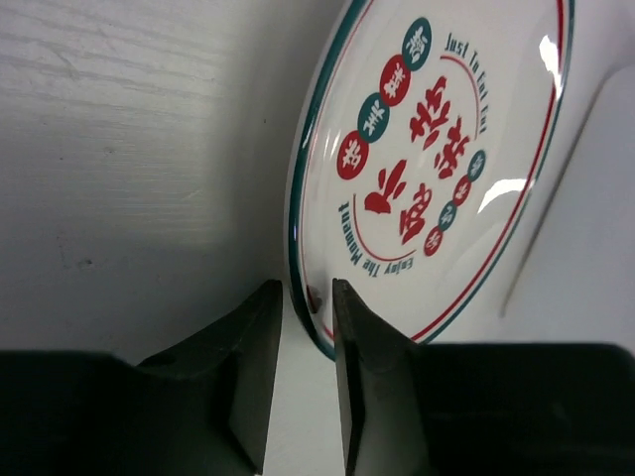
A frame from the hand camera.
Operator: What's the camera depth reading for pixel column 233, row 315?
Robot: Pixel column 233, row 315 has a depth from the camera of 103 mm.
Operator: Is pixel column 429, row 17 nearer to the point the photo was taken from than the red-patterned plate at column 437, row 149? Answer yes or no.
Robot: Yes.
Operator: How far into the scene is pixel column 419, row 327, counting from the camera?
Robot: Seen from the camera, pixel column 419, row 327 lies at a depth of 247 mm.
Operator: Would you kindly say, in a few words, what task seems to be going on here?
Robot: Gripping a plate by its rim
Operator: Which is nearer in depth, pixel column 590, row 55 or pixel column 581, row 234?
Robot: Of the two, pixel column 590, row 55 and pixel column 581, row 234, the one nearest the camera is pixel column 590, row 55.
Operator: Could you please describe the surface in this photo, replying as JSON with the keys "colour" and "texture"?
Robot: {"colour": "whitish grey", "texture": "faint wood-like grain"}
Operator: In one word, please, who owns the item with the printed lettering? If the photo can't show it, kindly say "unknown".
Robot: Unknown
